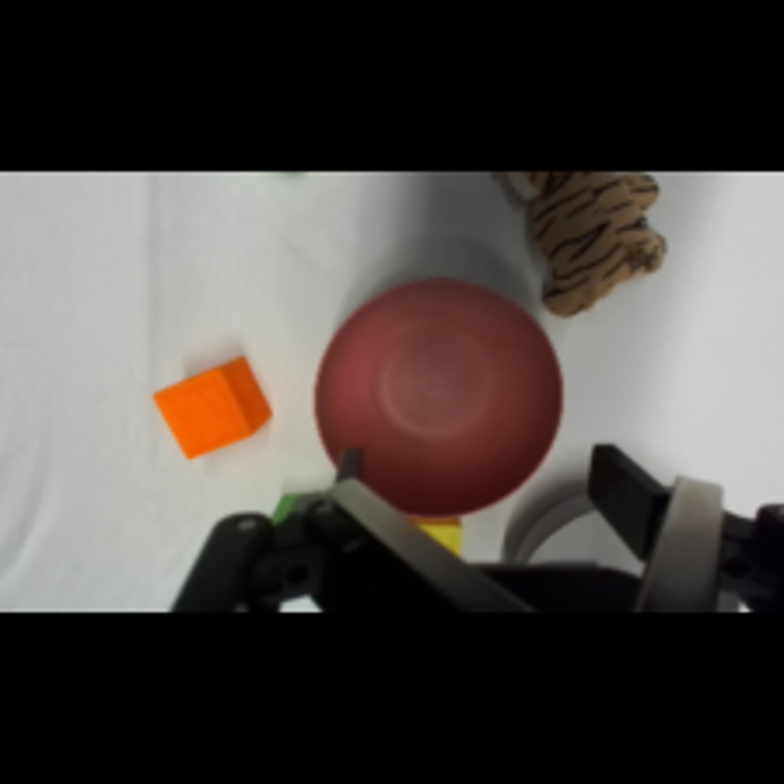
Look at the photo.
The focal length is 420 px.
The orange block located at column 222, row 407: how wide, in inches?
I'd put it at 3 inches.

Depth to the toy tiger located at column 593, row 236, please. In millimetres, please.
Approximately 260 millimetres.

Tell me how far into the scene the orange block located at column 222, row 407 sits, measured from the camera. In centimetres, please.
Somewhere near 31 centimetres.

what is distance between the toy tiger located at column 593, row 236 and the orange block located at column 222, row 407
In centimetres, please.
Roughly 28 centimetres.

